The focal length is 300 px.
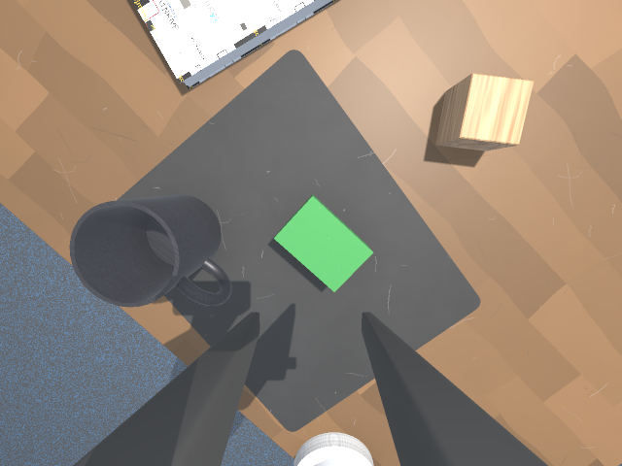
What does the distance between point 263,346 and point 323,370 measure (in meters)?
0.068

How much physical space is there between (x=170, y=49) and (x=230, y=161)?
99mm

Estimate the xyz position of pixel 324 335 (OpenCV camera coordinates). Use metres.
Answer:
(0.014, 0.107, 0.307)

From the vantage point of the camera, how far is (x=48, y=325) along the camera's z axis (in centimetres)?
132.3

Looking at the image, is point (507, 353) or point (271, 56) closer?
point (271, 56)

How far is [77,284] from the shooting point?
50.72 inches

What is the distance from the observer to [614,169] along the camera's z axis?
10.87 inches

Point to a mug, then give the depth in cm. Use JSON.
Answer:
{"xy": [144, 250], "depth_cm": 27.7}

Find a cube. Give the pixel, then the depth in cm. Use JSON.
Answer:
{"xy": [484, 113], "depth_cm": 22.4}

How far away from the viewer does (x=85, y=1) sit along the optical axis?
256 millimetres

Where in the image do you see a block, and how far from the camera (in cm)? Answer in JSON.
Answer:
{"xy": [323, 244], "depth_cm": 25.3}

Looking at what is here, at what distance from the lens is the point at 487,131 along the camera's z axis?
227 millimetres

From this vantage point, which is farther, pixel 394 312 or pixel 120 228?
pixel 394 312

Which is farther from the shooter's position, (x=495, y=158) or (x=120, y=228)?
(x=495, y=158)

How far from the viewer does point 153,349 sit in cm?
133.8

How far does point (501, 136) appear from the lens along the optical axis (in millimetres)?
227

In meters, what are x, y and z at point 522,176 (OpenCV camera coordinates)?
(0.199, -0.054, 0.278)

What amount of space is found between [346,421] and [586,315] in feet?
0.895

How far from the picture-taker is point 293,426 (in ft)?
1.071

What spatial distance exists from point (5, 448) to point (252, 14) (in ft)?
7.332
